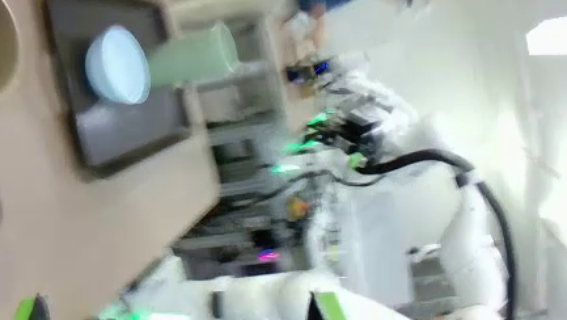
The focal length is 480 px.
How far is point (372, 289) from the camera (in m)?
2.438
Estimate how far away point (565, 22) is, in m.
2.165
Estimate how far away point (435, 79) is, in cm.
415.6
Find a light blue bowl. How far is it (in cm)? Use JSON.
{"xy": [114, 60], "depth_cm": 64.6}
